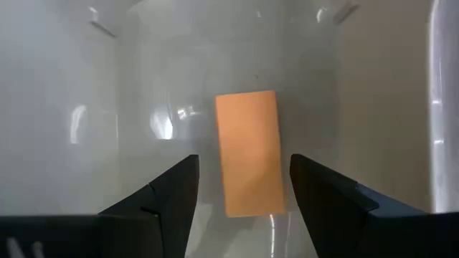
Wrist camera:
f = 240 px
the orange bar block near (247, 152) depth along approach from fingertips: 0.8 cm
